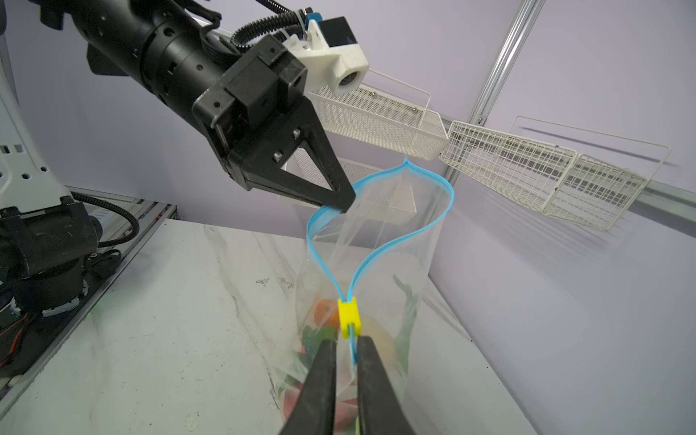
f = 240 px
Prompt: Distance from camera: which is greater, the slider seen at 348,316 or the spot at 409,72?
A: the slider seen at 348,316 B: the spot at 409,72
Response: B

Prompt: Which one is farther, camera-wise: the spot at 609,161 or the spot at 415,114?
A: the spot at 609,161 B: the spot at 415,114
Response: B

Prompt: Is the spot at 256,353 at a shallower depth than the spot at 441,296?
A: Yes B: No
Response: A

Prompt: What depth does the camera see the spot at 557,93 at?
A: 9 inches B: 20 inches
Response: B

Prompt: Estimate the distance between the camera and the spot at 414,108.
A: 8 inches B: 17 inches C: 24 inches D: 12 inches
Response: C

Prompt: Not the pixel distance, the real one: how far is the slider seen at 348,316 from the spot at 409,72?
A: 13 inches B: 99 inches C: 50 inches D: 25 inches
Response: D

